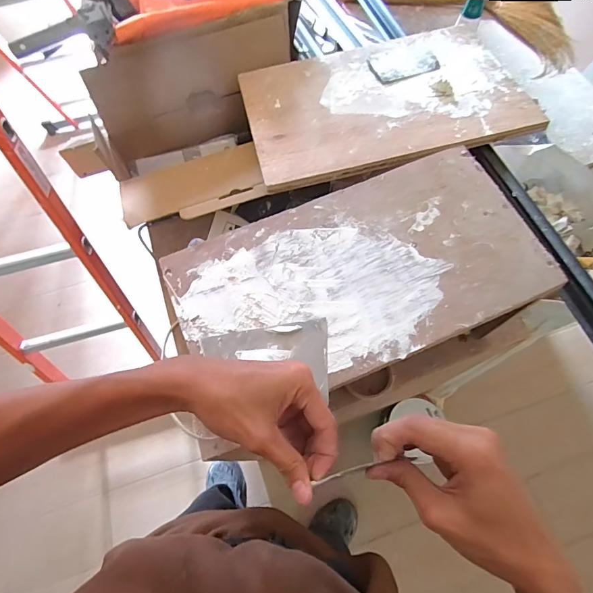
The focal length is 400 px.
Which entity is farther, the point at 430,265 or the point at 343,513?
the point at 343,513

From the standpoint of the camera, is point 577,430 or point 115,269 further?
point 115,269

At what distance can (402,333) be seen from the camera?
0.461 m

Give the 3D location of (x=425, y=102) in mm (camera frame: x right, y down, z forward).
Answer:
(221, -330, 674)

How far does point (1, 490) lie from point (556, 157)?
1.756 metres

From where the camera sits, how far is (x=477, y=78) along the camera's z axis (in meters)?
0.697

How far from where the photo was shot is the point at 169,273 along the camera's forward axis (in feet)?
1.630

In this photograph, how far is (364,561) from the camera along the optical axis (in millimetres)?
453

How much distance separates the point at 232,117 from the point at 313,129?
229 mm

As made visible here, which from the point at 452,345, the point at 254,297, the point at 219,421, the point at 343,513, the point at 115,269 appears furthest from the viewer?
the point at 115,269

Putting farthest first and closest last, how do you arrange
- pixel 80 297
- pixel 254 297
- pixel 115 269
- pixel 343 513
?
1. pixel 115 269
2. pixel 80 297
3. pixel 343 513
4. pixel 254 297

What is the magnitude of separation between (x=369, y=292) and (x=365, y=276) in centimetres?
2.2

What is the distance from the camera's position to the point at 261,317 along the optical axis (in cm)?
46.9

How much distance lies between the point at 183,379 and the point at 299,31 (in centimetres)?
83.1

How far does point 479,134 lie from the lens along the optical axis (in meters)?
0.630

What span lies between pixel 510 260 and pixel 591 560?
166.9 cm

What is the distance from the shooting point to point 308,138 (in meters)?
0.657

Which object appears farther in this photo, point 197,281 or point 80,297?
point 80,297

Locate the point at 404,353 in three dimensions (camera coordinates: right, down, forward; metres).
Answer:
(0.124, 0.065, 0.452)

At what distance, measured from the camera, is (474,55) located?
72.6 centimetres

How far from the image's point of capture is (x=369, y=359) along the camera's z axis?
1.474 feet

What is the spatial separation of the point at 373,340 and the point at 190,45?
0.631 m

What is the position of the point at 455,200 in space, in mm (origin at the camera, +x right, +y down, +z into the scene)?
(213, -128, 529)
